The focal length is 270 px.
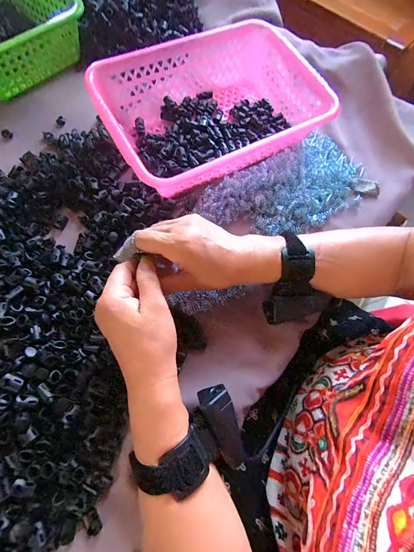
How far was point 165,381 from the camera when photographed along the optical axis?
23.0 cm

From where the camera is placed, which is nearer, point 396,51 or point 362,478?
point 362,478

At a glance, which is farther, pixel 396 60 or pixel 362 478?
pixel 396 60

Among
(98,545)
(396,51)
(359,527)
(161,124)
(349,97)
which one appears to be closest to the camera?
(359,527)

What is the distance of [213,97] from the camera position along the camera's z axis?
0.460 m

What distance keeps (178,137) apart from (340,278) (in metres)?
0.308

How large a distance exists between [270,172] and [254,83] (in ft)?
0.668

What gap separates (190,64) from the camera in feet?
1.372

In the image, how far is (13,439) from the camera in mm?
243

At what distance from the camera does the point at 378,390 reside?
0.223 m

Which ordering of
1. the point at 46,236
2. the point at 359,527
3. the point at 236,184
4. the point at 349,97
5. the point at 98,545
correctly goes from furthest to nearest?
the point at 349,97
the point at 236,184
the point at 46,236
the point at 98,545
the point at 359,527

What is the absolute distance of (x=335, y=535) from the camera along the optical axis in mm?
172

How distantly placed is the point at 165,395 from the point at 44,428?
128mm

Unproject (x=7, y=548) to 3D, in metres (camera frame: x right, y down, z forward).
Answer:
(-0.170, 0.233, 0.227)

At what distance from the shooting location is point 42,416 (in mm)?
253

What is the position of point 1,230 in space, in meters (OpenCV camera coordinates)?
(-0.249, -0.055, 0.322)

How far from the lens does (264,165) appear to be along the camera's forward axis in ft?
1.301

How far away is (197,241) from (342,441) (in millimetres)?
209

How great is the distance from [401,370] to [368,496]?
0.306 ft

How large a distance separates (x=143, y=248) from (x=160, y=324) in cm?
7.7

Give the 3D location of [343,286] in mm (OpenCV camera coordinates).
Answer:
(161, 13, 313)

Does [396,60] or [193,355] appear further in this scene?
[396,60]

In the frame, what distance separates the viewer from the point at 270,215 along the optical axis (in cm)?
37.6
